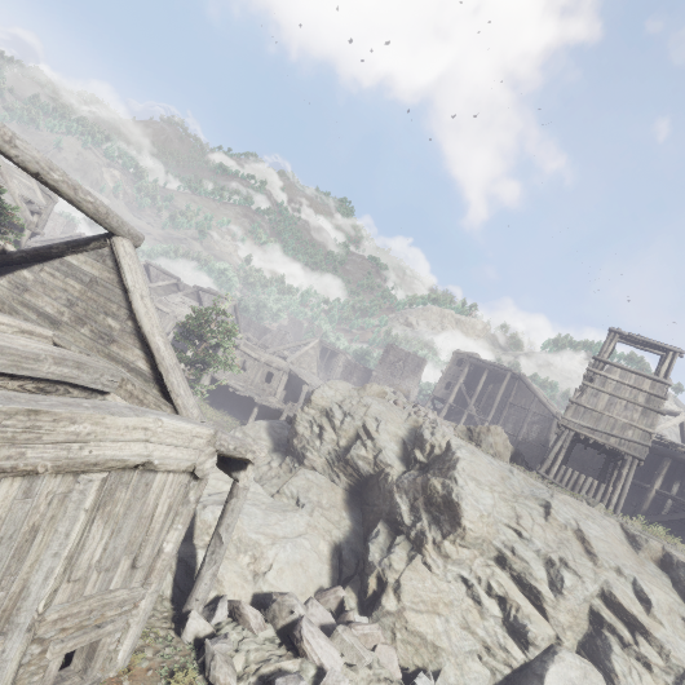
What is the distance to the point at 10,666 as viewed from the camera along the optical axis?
5.30 m

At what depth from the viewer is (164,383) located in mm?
7860

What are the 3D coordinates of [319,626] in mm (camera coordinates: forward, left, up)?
(9766, 538, -6947)

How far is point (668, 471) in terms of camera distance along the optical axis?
23410 millimetres

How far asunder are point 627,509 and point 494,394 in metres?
20.1

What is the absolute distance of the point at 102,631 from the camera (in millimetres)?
6660

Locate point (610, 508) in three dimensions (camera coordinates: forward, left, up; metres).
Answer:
(17.64, -11.98, -7.47)

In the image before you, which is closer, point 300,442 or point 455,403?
point 300,442

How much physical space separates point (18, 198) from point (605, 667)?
35.3m

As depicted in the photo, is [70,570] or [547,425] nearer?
[70,570]

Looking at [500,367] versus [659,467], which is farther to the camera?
[500,367]

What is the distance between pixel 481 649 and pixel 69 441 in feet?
36.6

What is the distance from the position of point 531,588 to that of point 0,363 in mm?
13007

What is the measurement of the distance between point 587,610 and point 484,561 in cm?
302

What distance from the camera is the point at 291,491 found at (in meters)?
15.5

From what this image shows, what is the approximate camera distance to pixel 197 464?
7.27 metres

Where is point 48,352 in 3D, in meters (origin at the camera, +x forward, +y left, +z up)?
(6.94, 4.78, -0.19)

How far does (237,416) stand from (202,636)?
24.8 m

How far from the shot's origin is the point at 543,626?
10.5 meters

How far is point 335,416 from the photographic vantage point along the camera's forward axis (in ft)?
56.9

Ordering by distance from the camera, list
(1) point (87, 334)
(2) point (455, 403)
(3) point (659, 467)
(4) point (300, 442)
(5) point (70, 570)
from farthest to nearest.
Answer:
(2) point (455, 403) > (3) point (659, 467) > (4) point (300, 442) > (1) point (87, 334) > (5) point (70, 570)

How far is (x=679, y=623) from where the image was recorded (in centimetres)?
1103

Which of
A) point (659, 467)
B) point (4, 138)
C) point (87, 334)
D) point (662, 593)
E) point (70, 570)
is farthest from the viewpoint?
point (659, 467)
